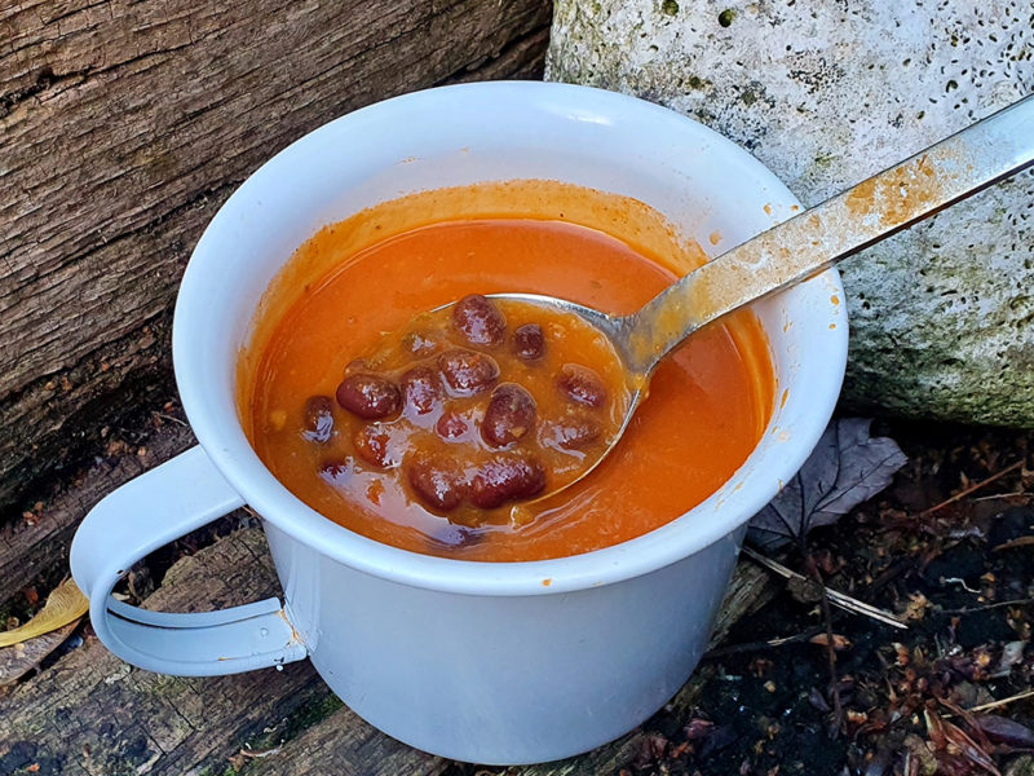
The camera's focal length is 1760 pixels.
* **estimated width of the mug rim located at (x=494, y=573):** 9 centimetres
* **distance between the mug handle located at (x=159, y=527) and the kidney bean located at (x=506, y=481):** 5 centimetres
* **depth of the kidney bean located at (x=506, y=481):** 27 centimetres
